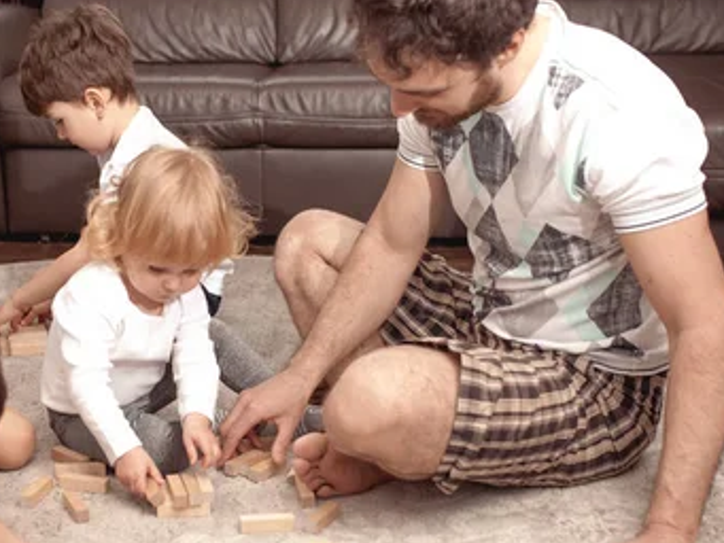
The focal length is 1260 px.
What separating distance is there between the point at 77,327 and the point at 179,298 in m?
0.20

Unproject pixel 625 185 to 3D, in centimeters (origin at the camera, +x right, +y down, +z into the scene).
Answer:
(36, -12, 176)

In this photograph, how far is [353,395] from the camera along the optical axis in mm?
1827

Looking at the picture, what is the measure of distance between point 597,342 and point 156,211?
28.0 inches

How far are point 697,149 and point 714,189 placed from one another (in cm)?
158

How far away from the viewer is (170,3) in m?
4.21

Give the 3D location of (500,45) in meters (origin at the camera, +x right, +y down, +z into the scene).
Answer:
(0.18, -0.30, 1.70)

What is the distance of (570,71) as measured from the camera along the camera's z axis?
5.99ft

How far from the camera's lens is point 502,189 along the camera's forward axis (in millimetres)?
1932

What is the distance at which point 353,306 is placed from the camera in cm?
212

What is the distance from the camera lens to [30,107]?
2.64 m

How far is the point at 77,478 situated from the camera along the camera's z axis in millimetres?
2042

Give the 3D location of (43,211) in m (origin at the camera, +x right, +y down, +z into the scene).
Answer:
(-0.95, -0.18, 3.71)

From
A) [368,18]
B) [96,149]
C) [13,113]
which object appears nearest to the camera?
[368,18]

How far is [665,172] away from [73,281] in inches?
36.6

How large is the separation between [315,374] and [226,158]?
1701mm

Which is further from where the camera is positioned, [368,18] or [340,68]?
[340,68]

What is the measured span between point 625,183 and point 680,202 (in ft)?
0.26

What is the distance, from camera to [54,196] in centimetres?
370

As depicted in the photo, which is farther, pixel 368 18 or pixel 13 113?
pixel 13 113

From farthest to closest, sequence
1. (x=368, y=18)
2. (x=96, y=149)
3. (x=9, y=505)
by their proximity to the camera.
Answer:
(x=96, y=149) → (x=9, y=505) → (x=368, y=18)

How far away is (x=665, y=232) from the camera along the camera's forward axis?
175 centimetres

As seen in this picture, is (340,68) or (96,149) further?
(340,68)
